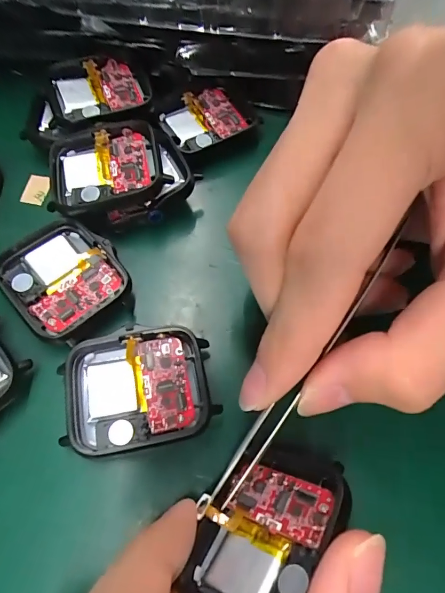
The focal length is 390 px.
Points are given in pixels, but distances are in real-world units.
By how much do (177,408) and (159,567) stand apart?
0.045m

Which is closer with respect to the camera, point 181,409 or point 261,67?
point 181,409

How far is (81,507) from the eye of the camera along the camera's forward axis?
11.9 centimetres

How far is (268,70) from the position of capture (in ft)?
0.600

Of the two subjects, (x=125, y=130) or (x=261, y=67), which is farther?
(x=261, y=67)

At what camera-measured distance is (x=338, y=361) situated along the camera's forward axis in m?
0.106

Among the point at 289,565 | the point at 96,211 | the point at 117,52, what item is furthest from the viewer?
the point at 117,52

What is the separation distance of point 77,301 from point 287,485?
9.1 centimetres

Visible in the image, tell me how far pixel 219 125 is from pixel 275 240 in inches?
3.99

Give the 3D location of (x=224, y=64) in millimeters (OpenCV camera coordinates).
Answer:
(1, -109, 184)

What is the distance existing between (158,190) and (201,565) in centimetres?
12.3

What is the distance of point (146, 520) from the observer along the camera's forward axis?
0.115m

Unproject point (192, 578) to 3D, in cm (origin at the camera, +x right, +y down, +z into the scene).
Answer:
(-0.8, 7.3, 10.2)

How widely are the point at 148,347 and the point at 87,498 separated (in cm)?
4.9

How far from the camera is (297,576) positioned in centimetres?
8.8

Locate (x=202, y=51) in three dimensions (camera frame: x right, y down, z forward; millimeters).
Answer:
(-9, -111, 178)

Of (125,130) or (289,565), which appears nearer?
(289,565)

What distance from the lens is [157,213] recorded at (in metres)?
0.153

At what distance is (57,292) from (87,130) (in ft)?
0.225

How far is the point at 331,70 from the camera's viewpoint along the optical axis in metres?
0.105

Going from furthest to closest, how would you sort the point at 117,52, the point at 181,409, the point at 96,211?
the point at 117,52 → the point at 96,211 → the point at 181,409

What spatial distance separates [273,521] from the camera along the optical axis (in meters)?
0.102

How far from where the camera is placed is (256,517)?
105 mm
